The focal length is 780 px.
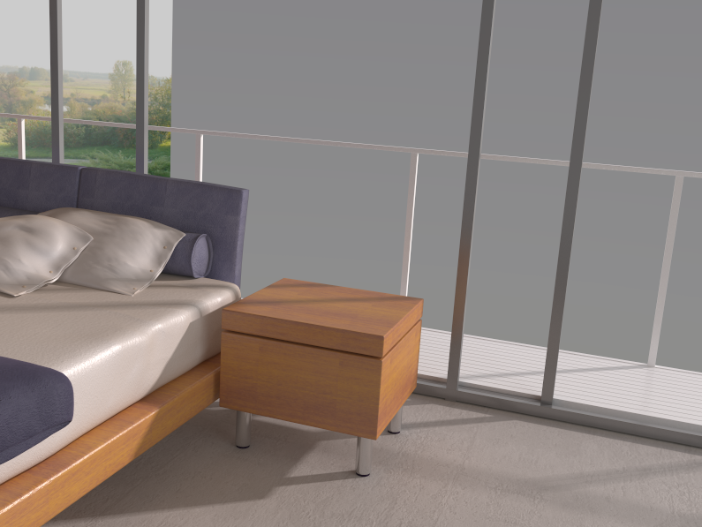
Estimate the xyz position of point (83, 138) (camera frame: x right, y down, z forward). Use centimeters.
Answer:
(-771, -361, 2237)

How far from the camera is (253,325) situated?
2852mm

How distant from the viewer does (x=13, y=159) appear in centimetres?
371

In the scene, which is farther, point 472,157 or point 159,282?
point 472,157

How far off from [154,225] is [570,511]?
1959 millimetres

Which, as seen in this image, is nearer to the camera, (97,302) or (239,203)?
(97,302)

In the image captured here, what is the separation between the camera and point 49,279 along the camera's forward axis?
300cm

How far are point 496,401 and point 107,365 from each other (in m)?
1.85

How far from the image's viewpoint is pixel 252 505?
2.64 metres

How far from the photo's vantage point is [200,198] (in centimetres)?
339

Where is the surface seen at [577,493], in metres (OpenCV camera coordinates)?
(0.82, 0.84, 2.87)

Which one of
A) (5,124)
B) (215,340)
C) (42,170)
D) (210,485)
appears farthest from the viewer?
(5,124)

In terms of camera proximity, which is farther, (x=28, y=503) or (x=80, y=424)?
(x=80, y=424)

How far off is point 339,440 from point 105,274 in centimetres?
114

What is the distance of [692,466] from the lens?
3.15m

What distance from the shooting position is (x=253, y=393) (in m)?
2.91

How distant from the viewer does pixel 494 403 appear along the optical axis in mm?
3571

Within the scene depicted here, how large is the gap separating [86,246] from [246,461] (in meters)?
1.08

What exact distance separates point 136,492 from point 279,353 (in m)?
0.68

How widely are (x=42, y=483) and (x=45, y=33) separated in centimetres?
2169

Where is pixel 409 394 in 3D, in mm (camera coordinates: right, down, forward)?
(235, 528, 3180)

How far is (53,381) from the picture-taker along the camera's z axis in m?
2.14

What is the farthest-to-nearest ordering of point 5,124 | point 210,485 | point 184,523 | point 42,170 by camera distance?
point 5,124, point 42,170, point 210,485, point 184,523
